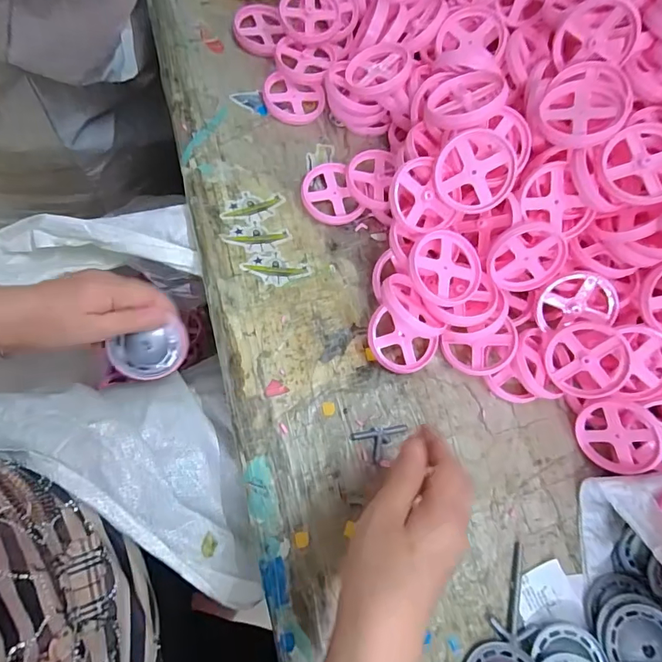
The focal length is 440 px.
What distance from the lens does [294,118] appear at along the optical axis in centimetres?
46.1

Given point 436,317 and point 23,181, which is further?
point 23,181

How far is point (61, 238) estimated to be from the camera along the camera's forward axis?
1.306 ft

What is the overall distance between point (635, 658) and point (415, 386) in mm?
254

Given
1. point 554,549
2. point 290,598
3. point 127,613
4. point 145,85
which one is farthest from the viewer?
point 145,85

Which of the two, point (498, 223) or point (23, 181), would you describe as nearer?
point (498, 223)

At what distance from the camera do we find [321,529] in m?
0.334

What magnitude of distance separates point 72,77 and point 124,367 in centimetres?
29.9

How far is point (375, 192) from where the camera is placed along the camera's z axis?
0.432 m

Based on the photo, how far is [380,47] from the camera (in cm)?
44.6

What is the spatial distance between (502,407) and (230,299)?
26.4 centimetres

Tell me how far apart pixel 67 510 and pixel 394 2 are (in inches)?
21.99

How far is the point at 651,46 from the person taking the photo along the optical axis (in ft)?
1.288

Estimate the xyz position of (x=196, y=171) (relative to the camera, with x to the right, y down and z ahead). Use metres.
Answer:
(-0.128, -0.153, 0.420)

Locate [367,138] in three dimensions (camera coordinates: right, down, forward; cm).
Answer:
(4.0, -21.0, 47.9)

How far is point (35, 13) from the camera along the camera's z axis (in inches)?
14.81

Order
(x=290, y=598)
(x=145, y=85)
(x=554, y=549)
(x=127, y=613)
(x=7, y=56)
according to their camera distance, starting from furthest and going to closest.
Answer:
(x=145, y=85) → (x=7, y=56) → (x=554, y=549) → (x=290, y=598) → (x=127, y=613)

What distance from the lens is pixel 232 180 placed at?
425mm

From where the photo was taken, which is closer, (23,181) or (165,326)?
(165,326)

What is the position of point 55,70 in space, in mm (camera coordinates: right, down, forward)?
(-266, -252, 424)

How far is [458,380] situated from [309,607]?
22.1 cm

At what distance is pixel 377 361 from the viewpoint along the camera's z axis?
15.24 inches

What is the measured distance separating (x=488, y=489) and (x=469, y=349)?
0.400ft
